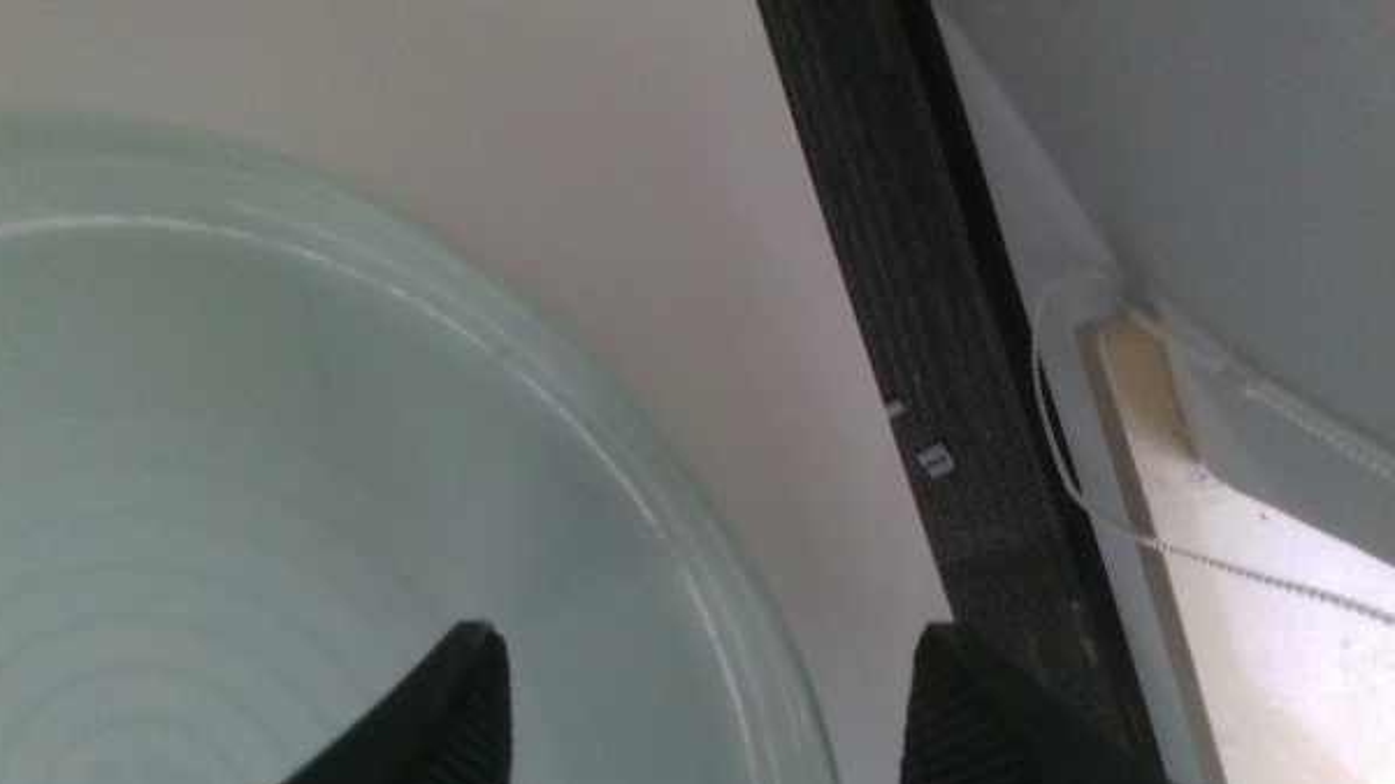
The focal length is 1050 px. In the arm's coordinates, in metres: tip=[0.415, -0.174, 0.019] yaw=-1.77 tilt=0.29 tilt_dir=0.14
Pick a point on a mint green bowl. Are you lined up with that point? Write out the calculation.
Mint green bowl: pixel (186, 511)
Spot straight below the gripper: (708, 665)
Gap right in the image ≈ -0.071 m
Gap up in the image ≈ 0.018 m
Image right, in the arm's axes = (cos(yaw), sin(yaw)) = (cos(-1.77), sin(-1.77)) = (-0.198, -0.980)
Image up, in the arm's axes = (-sin(yaw), cos(yaw)) = (0.980, -0.198)
Move = gap right × image right + gap up × image up = -0.071 × (-0.198, -0.980) + 0.018 × (0.980, -0.198) = (0.032, 0.066) m
Target = tip + move = (0.415, -0.174) + (0.032, 0.066) = (0.447, -0.108) m
Length of the move = √(0.032² + 0.066²) = 0.073 m
Lined up (within 0.02 m)? 0.073 ≥ 0.02, so no
